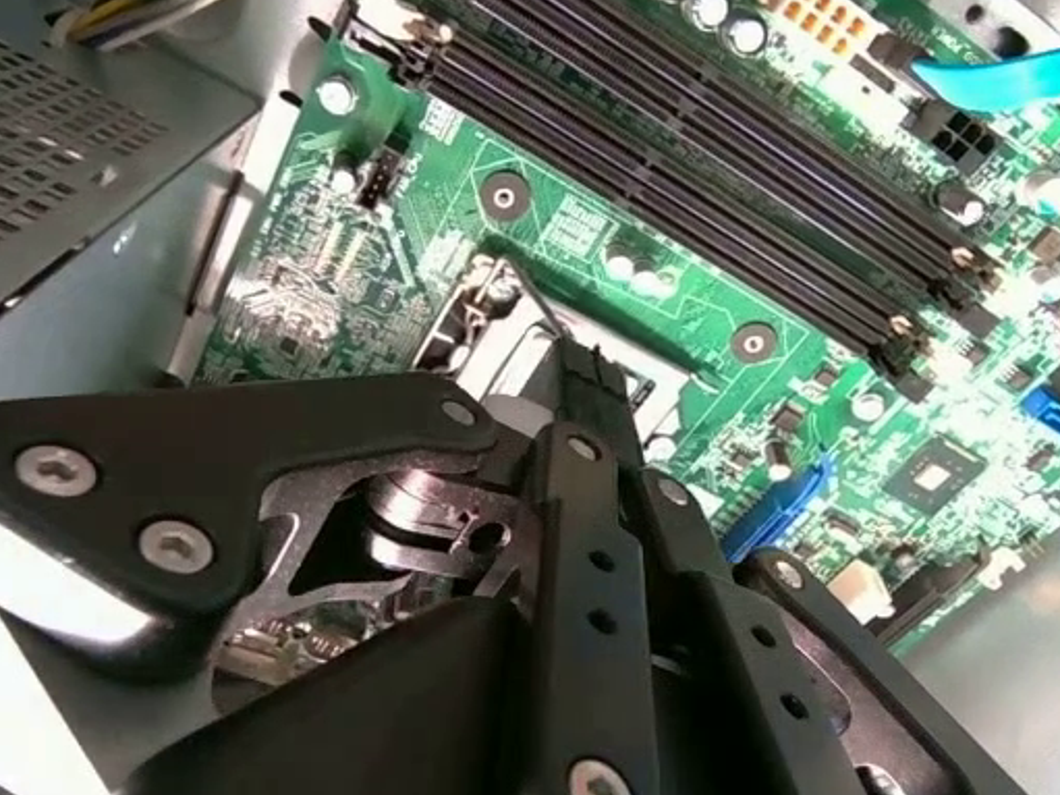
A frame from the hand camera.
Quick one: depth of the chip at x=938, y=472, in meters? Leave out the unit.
0.237
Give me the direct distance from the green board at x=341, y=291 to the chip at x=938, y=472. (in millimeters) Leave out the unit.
175
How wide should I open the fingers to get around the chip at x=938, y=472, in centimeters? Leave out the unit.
2.2
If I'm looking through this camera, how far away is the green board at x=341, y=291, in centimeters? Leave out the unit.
21.0
